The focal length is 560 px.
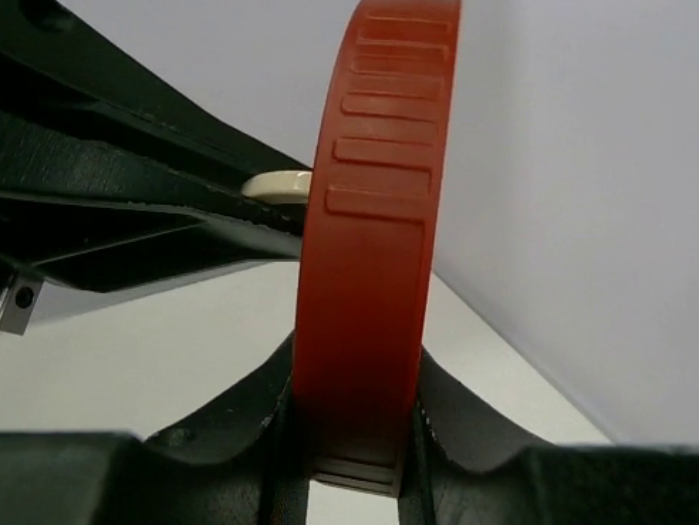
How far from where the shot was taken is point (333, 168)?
0.090 metres

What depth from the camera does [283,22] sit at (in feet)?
2.417

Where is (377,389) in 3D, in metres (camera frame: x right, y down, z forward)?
(0.005, 0.021, 0.093)

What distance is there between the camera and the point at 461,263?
2.842ft

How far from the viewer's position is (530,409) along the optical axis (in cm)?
70.5

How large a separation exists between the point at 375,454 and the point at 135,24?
0.676m

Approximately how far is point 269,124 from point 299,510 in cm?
76.1

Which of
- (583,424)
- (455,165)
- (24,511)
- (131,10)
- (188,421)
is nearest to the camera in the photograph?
(24,511)

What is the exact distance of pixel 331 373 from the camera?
0.093 metres

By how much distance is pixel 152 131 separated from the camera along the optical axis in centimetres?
11.9

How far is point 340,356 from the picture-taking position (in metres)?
0.091

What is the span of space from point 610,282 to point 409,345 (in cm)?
63.0

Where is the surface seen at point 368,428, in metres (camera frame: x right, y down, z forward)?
(0.003, 0.029, 0.097)

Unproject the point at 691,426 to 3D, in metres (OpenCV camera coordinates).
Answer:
(0.379, 0.181, 0.603)

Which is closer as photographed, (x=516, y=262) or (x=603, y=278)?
(x=603, y=278)

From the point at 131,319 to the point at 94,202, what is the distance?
2.257ft

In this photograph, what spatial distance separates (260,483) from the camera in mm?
69

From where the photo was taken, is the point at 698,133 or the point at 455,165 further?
the point at 455,165

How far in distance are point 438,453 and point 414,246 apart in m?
0.032

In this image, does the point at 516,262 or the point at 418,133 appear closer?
the point at 418,133

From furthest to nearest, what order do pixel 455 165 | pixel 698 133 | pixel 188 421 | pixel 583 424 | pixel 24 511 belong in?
pixel 455 165 > pixel 583 424 > pixel 698 133 > pixel 188 421 > pixel 24 511

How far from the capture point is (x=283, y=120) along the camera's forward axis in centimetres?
82.5

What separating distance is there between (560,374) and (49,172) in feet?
2.437
